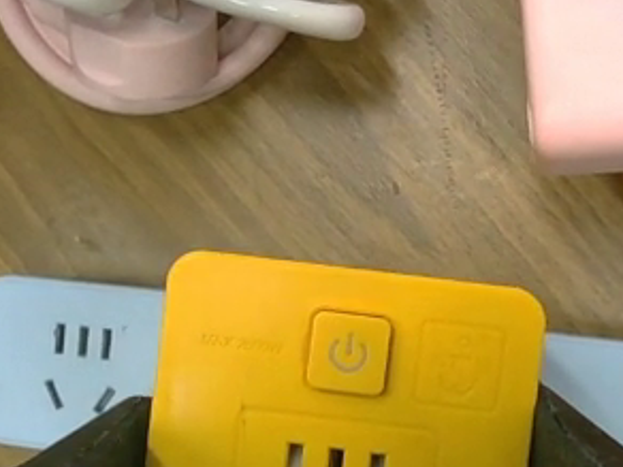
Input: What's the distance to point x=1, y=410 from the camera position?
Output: 21.7 cm
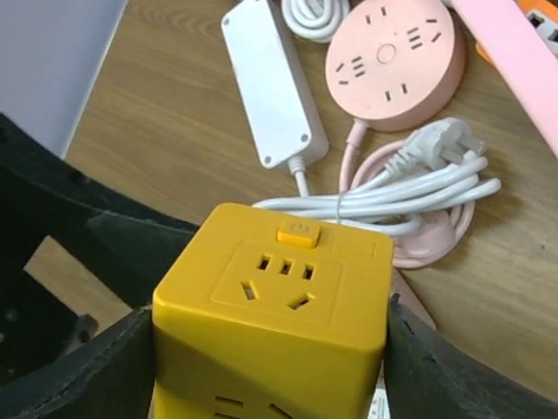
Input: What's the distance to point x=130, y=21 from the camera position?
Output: 62.9 cm
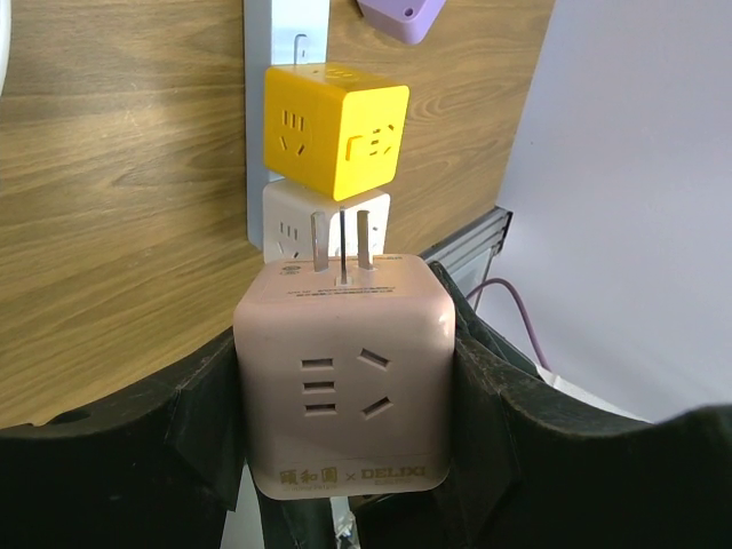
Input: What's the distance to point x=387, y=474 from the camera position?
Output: 12.1 cm
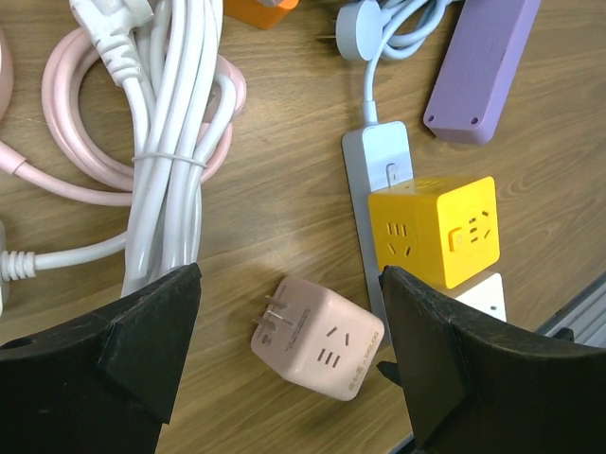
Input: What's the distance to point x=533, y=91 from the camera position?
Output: 40.9 cm
